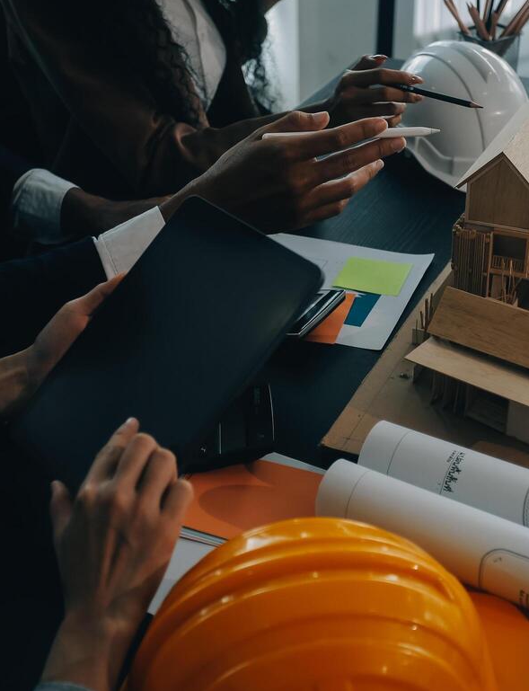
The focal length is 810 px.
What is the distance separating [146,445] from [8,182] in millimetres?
939

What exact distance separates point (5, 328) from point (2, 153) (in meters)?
0.54

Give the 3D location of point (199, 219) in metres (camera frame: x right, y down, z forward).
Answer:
(-0.06, -0.12, 0.75)

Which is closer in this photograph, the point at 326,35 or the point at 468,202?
the point at 468,202

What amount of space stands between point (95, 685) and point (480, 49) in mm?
1069

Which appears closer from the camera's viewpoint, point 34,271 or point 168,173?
point 34,271

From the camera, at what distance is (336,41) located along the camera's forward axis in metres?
2.91

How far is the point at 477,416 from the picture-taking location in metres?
0.82

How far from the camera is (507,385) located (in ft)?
2.51

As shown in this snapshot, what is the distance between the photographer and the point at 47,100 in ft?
4.55

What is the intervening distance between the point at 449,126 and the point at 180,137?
41 centimetres

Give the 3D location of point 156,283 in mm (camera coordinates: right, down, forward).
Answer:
(-98, -56, 741)

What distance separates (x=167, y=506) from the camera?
55 centimetres

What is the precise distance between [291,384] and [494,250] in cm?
26

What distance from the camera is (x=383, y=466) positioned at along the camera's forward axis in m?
0.73

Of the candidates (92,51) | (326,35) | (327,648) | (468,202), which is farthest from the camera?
(326,35)

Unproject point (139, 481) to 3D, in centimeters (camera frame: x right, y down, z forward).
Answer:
(-9, 9, 55)

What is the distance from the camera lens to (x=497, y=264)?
85 centimetres

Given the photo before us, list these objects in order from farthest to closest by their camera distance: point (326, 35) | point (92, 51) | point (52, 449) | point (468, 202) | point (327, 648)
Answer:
1. point (326, 35)
2. point (92, 51)
3. point (468, 202)
4. point (52, 449)
5. point (327, 648)

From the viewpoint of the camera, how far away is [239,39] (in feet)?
4.95

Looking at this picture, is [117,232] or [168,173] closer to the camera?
[117,232]

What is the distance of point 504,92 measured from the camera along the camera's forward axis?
1.20 m

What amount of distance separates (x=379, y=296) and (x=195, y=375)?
17.4 inches
